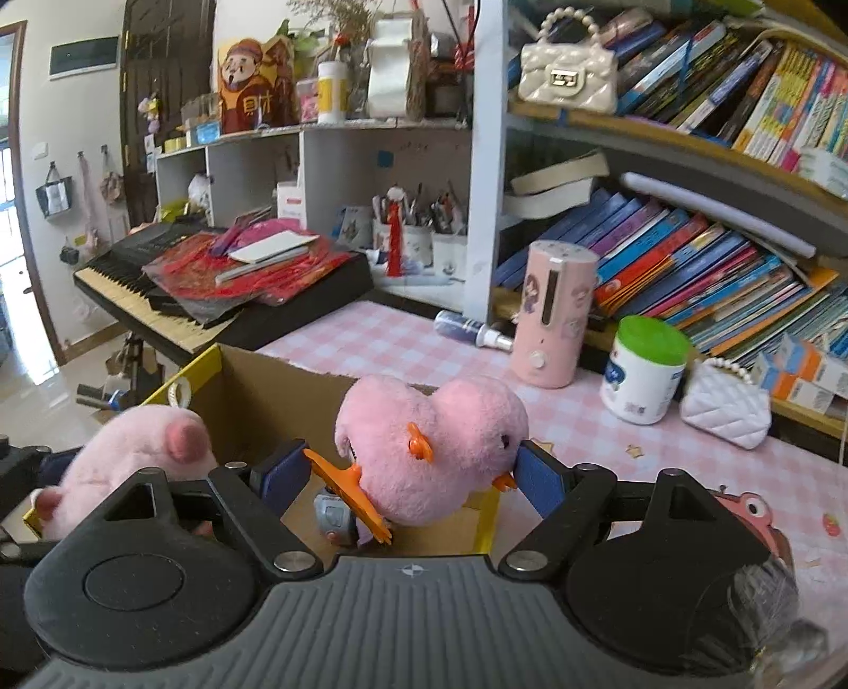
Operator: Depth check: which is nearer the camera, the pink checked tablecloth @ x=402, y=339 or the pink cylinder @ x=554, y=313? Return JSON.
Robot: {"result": "pink cylinder"}
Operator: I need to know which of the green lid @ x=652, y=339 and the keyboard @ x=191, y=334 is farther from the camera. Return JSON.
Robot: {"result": "keyboard"}
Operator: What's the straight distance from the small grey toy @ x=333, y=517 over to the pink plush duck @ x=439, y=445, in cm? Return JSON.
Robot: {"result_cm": 17.8}
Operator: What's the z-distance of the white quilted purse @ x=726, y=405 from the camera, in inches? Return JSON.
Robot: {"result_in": 13.7}
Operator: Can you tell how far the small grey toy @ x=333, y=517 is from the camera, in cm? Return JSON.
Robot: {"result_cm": 26.2}
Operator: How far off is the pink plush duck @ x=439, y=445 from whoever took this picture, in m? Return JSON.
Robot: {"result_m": 0.122}
